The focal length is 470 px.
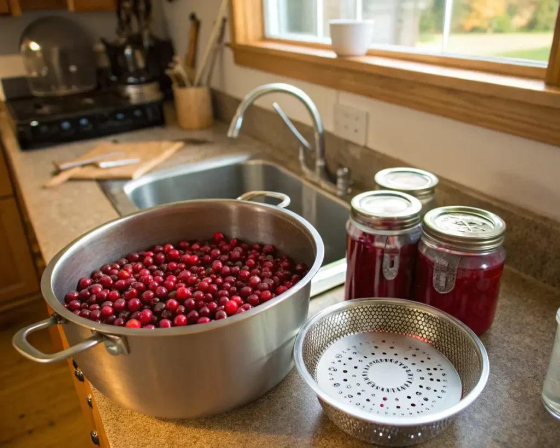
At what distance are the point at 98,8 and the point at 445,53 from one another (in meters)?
1.52

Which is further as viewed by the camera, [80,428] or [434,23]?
[80,428]

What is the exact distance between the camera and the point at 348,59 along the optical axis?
1.16 m

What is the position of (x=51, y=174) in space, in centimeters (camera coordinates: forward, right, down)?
(141, -68, -15)

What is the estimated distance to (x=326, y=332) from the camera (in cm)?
70

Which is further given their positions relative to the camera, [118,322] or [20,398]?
[20,398]

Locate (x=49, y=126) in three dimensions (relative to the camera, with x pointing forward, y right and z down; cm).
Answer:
(166, -81, -34)

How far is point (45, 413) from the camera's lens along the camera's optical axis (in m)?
1.73

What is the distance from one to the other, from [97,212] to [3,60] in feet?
4.66

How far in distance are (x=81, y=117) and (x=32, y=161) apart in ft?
0.87

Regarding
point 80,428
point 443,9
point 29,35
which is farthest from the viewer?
point 29,35

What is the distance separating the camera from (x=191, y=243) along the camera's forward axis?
920 millimetres

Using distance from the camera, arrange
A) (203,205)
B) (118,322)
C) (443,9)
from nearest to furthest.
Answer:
(118,322) → (203,205) → (443,9)

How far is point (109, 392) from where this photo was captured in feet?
1.98

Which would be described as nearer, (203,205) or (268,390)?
(268,390)

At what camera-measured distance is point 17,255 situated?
2.09 metres

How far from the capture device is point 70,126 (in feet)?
5.56

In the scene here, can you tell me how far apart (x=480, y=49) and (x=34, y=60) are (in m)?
1.83

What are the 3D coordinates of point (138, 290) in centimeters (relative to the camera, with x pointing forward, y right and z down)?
(72, -22, 10)

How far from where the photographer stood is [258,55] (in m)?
1.55

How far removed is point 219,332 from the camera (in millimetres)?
533

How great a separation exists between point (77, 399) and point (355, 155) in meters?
1.39

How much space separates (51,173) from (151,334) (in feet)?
3.59
